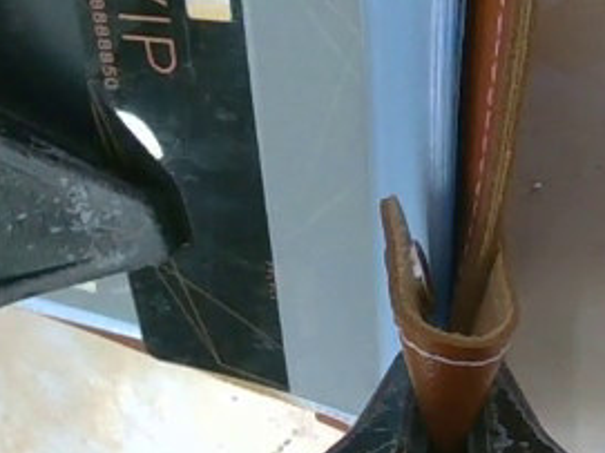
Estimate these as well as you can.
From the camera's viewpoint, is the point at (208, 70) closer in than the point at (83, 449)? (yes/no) Yes
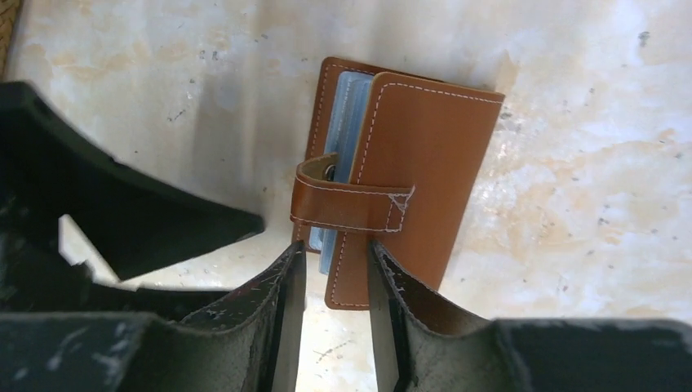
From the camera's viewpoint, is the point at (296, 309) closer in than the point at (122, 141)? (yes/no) Yes
